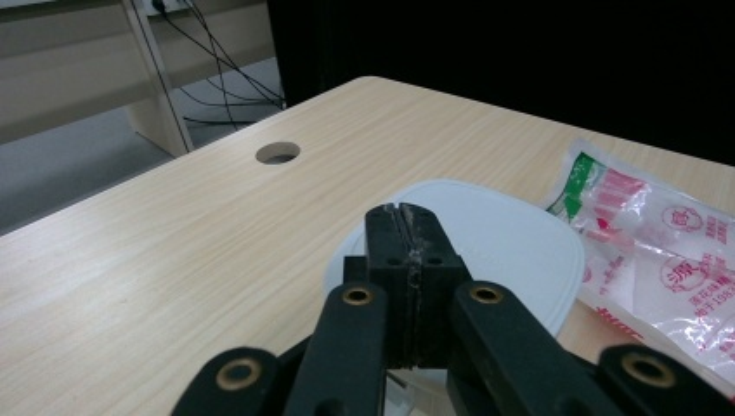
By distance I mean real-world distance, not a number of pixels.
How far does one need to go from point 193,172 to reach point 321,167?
0.140 metres

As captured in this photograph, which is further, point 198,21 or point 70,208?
point 198,21

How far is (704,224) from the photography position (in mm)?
222

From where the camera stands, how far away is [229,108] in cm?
188.4

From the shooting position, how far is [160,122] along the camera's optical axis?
1.638 metres

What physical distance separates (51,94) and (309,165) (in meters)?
1.345

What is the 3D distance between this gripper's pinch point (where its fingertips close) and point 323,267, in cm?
18.3

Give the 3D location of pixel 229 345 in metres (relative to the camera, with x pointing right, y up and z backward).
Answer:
(-0.086, -0.088, -0.236)

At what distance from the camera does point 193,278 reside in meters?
0.282

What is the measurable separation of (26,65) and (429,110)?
136.8 centimetres

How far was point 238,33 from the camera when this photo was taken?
1.521 meters

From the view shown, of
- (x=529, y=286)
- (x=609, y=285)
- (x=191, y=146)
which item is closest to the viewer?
(x=529, y=286)

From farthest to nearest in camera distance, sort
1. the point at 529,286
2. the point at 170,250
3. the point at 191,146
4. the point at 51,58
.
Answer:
1. the point at 191,146
2. the point at 51,58
3. the point at 170,250
4. the point at 529,286

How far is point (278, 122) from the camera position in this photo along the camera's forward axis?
49.4 centimetres

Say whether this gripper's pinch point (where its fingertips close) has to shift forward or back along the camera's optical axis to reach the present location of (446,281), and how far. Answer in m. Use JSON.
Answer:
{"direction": "back", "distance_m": 0.035}

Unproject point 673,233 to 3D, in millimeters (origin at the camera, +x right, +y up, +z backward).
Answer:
(185, -16, -223)

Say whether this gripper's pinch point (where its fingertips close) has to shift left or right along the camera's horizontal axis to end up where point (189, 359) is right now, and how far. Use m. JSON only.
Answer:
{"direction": "left", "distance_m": 0.119}

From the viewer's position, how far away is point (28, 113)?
4.054ft

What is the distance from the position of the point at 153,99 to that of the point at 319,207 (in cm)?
145.4

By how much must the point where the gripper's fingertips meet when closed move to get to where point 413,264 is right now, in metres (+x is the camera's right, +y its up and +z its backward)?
(-0.001, -0.005, 0.033)

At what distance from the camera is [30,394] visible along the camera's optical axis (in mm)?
216

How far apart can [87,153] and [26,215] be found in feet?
1.650

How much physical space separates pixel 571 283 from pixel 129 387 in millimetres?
240

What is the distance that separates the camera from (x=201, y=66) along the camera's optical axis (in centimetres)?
150.5

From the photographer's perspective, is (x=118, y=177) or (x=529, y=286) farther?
(x=118, y=177)

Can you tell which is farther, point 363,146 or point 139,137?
point 139,137

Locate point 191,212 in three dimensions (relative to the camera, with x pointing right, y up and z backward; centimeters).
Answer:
(-16.1, -0.5, -34.7)
